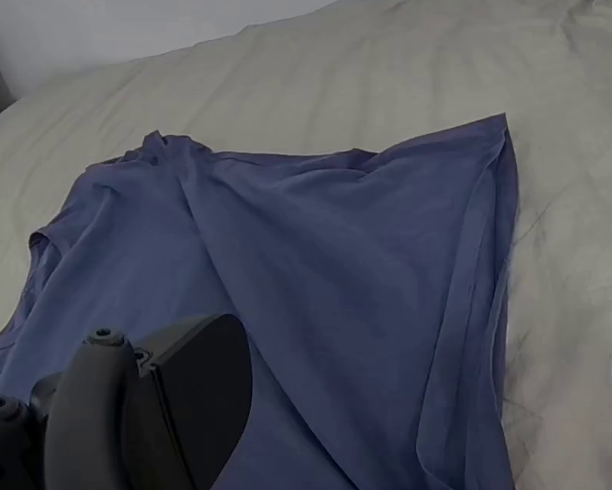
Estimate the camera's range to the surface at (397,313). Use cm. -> Its depth is about 33.4 centimetres.
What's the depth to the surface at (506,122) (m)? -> About 0.406 metres from the camera.
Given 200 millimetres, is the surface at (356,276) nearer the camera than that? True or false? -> false
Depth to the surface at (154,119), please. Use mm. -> Looks like 768 millimetres.
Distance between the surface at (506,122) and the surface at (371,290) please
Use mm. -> My estimate is 231 millimetres.
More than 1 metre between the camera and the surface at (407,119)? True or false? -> false
